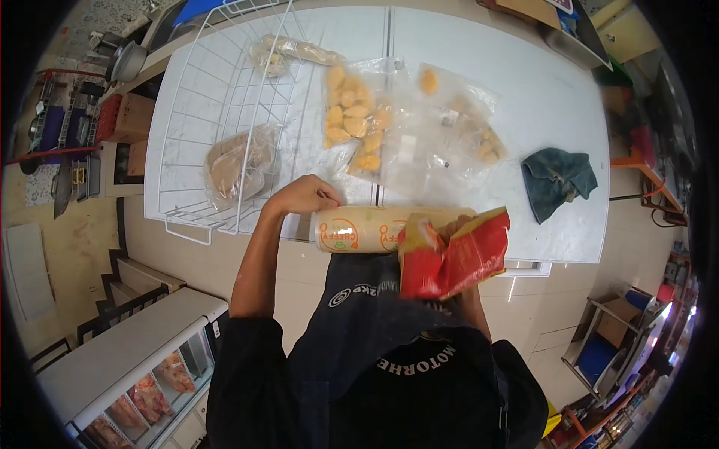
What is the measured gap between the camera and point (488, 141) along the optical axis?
0.430 m

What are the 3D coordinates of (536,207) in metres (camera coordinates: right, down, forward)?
(0.456, -0.038, 0.446)

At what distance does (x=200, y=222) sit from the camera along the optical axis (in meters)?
0.357

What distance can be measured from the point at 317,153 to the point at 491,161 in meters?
0.396

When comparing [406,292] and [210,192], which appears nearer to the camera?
[406,292]

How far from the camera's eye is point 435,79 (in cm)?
42.0

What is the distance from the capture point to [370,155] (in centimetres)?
46.6

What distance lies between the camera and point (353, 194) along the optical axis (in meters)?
0.504

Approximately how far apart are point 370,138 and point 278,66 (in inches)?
11.30

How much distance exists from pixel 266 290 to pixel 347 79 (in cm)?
45.4

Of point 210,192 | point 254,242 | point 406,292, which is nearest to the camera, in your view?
point 406,292

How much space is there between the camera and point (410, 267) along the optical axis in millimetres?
278

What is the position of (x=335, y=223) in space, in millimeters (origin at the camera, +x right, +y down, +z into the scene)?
(-34, 0, 428)

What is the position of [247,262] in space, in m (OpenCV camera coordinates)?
(-0.176, 0.066, 0.348)

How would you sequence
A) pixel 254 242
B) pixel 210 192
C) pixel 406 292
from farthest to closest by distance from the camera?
pixel 210 192 > pixel 254 242 > pixel 406 292

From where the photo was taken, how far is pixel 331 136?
0.463 meters

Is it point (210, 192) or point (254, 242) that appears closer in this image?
point (254, 242)

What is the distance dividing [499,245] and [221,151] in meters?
0.546

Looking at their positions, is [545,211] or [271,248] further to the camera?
[545,211]

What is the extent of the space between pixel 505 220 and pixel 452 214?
14.9 centimetres

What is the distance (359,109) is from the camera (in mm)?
439

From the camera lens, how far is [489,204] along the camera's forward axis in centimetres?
47.5

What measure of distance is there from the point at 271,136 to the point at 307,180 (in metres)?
0.180
